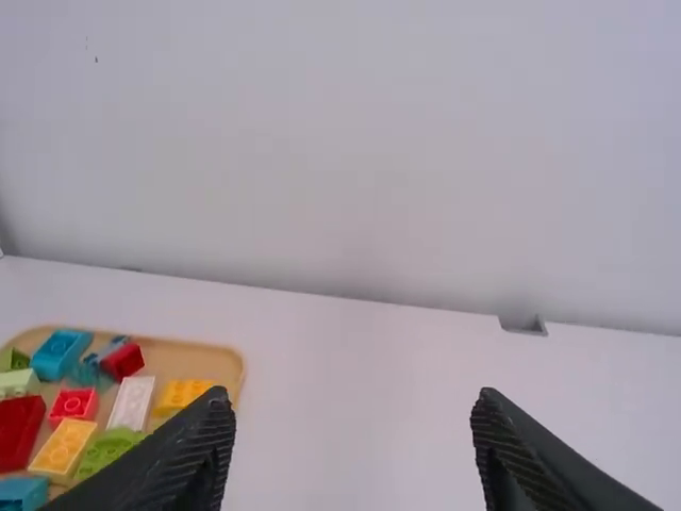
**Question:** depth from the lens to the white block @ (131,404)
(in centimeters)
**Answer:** I'd estimate 41.0 cm.

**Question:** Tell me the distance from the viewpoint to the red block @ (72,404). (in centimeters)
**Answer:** Somewhere near 39.8 cm.

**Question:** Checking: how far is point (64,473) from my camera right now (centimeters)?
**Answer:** That's 34.4 cm.

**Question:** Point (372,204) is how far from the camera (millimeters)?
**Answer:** Estimated at 543 mm.

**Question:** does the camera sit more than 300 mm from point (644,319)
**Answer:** Yes.

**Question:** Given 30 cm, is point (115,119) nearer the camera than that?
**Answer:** No.

